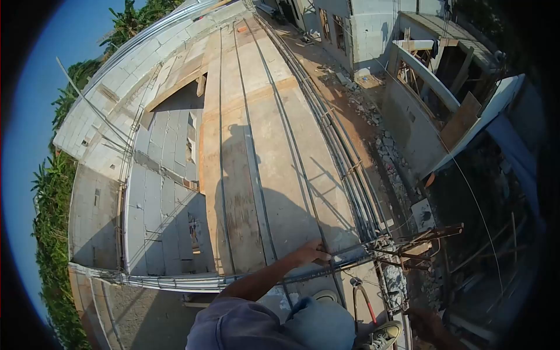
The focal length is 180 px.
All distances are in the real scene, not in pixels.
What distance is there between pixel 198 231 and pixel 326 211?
192.4 cm

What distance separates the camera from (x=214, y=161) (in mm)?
869

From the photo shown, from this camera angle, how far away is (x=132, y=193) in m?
1.176

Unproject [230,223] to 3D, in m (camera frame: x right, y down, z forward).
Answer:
(-0.201, 0.196, 0.728)

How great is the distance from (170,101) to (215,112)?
1579 millimetres

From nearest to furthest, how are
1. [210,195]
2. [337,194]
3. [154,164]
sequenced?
[337,194] < [210,195] < [154,164]

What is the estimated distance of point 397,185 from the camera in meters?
4.090

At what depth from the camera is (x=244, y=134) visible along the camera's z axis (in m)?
0.876

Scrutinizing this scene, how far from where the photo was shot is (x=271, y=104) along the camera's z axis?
0.888 meters

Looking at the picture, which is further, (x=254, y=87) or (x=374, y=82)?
(x=374, y=82)

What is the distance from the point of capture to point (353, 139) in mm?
4499

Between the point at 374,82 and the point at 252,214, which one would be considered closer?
the point at 252,214

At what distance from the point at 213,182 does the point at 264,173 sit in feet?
0.878

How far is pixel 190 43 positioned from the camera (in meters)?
1.995

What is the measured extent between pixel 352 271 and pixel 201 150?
952 millimetres

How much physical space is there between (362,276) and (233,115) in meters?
0.989

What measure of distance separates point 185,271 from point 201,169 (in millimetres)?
1259

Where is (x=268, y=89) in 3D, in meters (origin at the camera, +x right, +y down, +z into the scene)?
(-0.053, -0.500, 0.941)

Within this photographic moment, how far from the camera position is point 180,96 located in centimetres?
218.8

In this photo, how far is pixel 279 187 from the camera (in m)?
0.713

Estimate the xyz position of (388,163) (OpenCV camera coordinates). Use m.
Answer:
(3.192, -0.388, 4.463)

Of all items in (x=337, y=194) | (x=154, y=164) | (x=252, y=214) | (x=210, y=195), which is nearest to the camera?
(x=337, y=194)
